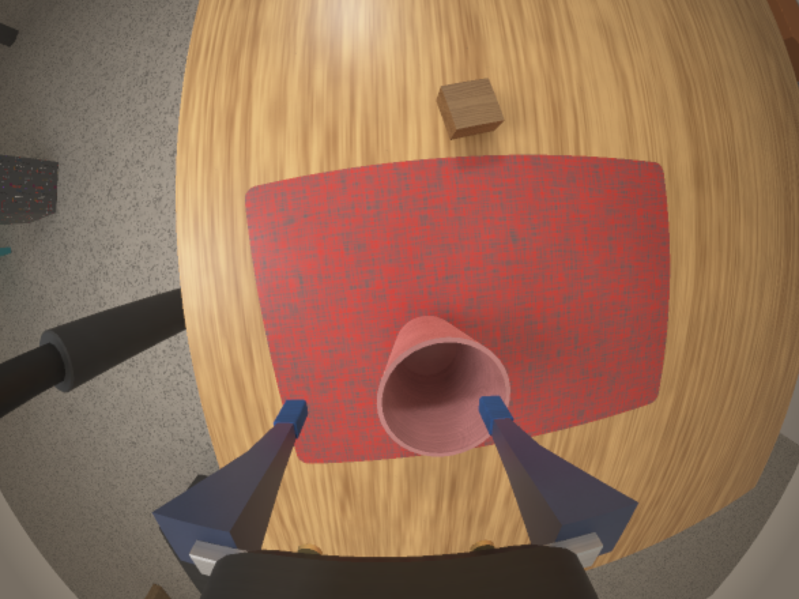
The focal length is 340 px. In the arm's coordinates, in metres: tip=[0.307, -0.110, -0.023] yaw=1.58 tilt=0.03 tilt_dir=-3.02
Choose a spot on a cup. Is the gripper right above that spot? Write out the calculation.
Cup: pixel (438, 388)
Spot straight below the gripper: (392, 363)
Error right in the picture ~ 0.038 m
Error up in the picture ~ -0.053 m
Picture right, in the arm's axes = (cos(yaw), sin(yaw)) = (cos(1.58), sin(1.58)) = (-0.009, 1.000)
Picture up, in the arm's axes = (-sin(yaw), cos(yaw)) = (-1.000, -0.009)
Move = error right * picture right + error up * picture up = 0.038 * (-0.009, 1.000) + (-0.053) * (-1.000, -0.009) = (0.053, 0.038) m
Goal = tip + move = (0.307, -0.110) + (0.053, 0.038) = (0.360, -0.072) m
Length of the move = sqrt(0.053**2 + 0.038**2) = 0.065 m
Lined up (within 0.02 m)? 0.065 >= 0.02, so no
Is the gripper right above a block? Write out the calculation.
Block: pixel (468, 108)
Spot straight below the gripper: (392, 363)
Error right in the picture ~ 0.065 m
Error up in the picture ~ 0.176 m
Picture right, in the arm's axes = (cos(yaw), sin(yaw)) = (cos(1.58), sin(1.58)) = (-0.009, 1.000)
Picture up, in the arm's axes = (-sin(yaw), cos(yaw)) = (-1.000, -0.009)
Move = error right * picture right + error up * picture up = 0.065 * (-0.009, 1.000) + 0.176 * (-1.000, -0.009) = (-0.177, 0.063) m
Goal = tip + move = (0.307, -0.110) + (-0.177, 0.063) = (0.130, -0.047) m
Length of the move = sqrt((-0.177)**2 + 0.063**2) = 0.188 m
Lined up (within 0.02 m)? 0.188 >= 0.02, so no
